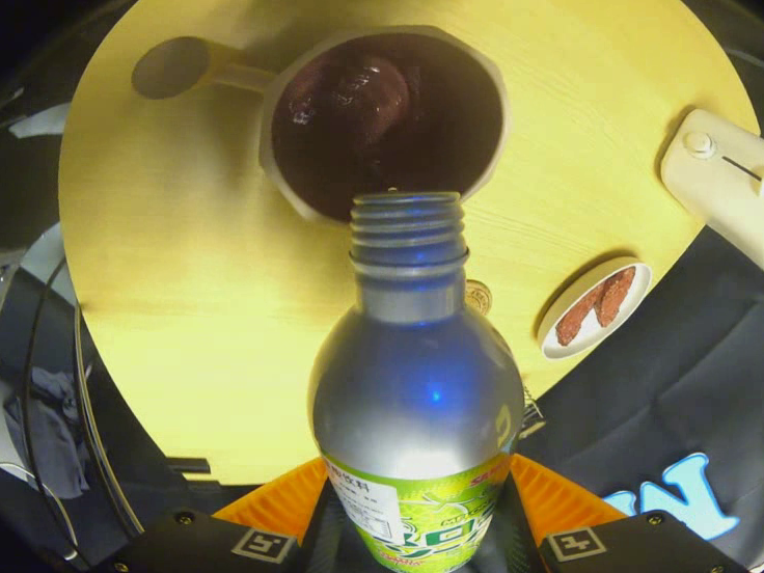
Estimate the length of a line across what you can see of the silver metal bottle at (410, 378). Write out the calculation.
Physical size ≈ 5.8 cm
Edges: (317, 355), (522, 406)
Apparent size = √((522 − 317)² + (406 − 355)²) = 211 px
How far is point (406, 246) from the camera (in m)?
0.074
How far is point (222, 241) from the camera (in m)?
0.207
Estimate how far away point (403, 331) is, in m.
0.081
